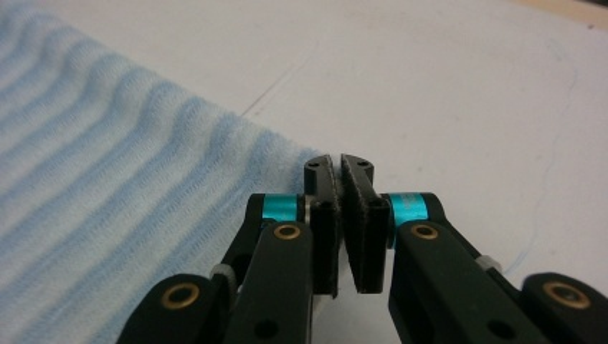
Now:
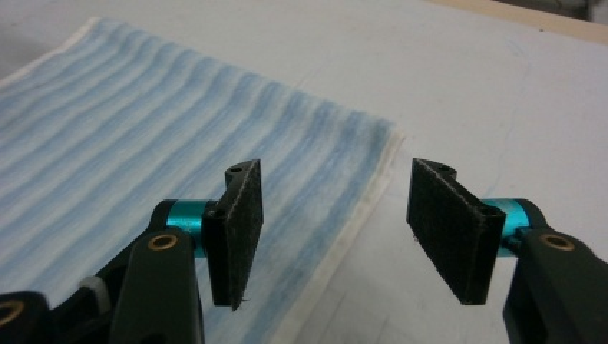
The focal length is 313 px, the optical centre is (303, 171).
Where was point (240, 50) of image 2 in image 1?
[204, 35]
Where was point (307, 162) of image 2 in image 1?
hidden
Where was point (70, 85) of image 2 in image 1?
out of view
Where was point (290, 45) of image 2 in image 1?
[269, 31]
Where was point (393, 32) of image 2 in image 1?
[401, 20]
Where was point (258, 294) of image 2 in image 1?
out of view
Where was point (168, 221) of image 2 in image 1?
on the gripper
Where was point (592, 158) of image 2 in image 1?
out of view
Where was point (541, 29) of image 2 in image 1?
[591, 26]
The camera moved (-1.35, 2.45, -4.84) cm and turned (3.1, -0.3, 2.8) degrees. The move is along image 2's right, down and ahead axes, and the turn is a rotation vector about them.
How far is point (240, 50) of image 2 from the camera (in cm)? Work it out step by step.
In image 1: (204, 35)
Lens distortion: small
Without the rotation = (204, 35) rotated by (-3.1, 0.3, -2.8) degrees = (202, 60)
Parallax in x = 202 − 240 = -38 px
Pixels from centre = 202 − 303 = -101 px
Depth = (focal length × move right − pixels from centre × move ahead) / parallax = (313 × (-1.35) − (-101) × (-4.84)) / (-38) = (-422.55 − 488.84) / (-38) = -911.39 / (-38) = 24.0 cm
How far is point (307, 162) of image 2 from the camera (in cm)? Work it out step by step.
In image 1: hidden, so can't triangulate
Depth by eye ≈ 17.7 cm
